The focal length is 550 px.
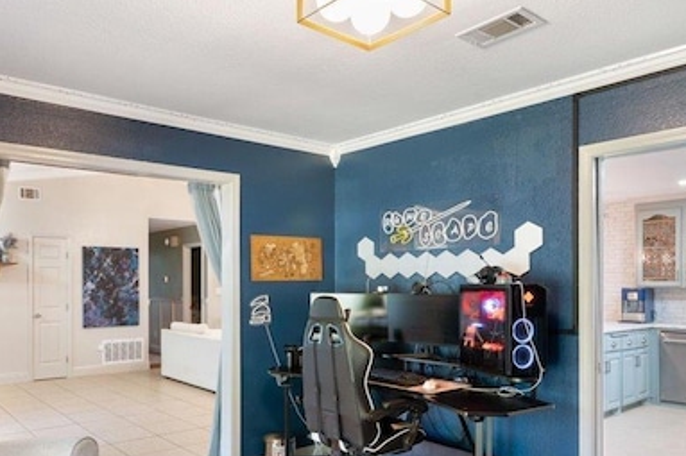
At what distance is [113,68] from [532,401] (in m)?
2.79

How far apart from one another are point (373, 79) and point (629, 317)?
212 inches

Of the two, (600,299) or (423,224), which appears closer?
(600,299)

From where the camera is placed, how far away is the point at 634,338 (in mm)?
6227

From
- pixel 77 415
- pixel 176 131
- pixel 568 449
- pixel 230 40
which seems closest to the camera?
pixel 230 40

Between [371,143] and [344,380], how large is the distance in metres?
2.04

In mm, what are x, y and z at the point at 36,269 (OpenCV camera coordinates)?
(-4424, 589, 7452)

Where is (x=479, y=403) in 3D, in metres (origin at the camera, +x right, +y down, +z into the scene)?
(0.69, 0.91, 2.84)

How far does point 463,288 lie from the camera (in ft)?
10.7

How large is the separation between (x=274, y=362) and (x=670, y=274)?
5052mm

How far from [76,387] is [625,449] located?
6.32m

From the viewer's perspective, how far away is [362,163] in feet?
14.5

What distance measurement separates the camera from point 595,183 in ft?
10.4

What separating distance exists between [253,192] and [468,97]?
5.22 feet

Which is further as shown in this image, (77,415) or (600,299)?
(77,415)

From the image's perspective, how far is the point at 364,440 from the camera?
2876 mm

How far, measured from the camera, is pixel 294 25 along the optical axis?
8.04 ft

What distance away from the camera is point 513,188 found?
3.48m

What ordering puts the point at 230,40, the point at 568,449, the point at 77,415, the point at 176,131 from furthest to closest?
the point at 77,415 → the point at 176,131 → the point at 568,449 → the point at 230,40

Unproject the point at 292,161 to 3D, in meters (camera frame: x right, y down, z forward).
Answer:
(-0.41, -0.50, 4.33)

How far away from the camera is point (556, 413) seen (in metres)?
3.15

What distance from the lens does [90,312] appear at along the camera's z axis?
25.7ft

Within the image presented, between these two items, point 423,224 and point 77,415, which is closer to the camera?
point 423,224
